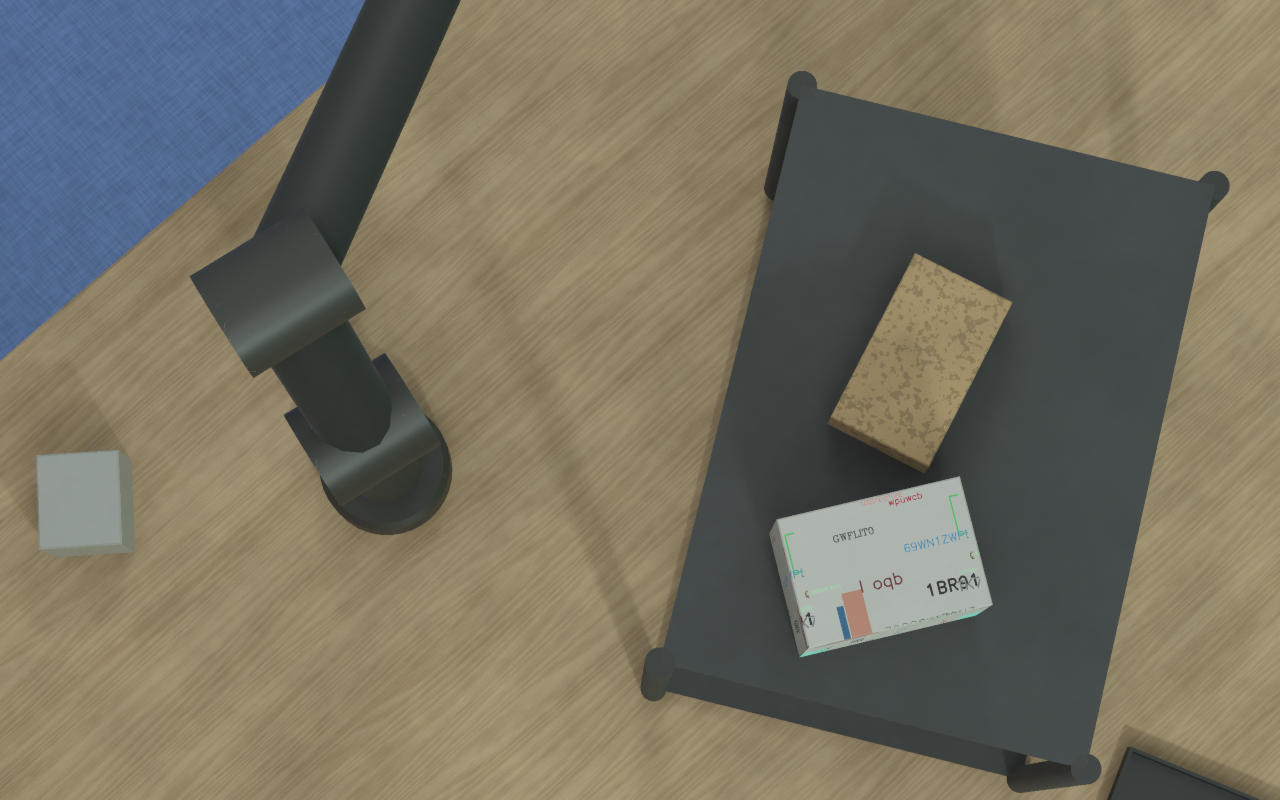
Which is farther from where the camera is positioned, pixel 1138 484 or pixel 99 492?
pixel 99 492

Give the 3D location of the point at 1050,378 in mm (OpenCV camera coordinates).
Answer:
(232, -12, 1566)

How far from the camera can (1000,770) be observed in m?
1.776

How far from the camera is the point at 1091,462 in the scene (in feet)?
5.113

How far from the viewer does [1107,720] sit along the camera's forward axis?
178.8 centimetres

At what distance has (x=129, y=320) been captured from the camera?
182.4cm

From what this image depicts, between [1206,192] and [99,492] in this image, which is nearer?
[1206,192]

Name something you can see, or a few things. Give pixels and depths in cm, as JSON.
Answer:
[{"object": "box", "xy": [880, 566], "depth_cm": 147.5}]

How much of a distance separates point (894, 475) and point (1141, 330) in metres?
0.164

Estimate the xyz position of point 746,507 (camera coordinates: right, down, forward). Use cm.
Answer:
(6.0, 6.0, 155.3)

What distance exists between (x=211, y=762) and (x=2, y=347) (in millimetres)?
921

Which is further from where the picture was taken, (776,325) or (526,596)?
(526,596)

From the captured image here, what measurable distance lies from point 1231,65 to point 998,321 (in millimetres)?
413

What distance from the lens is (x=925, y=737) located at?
70.02 inches

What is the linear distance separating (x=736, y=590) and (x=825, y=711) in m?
0.262

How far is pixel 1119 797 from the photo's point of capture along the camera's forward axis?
5.831 feet

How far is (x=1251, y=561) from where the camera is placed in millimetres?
1805

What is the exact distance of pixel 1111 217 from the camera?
62.24 inches
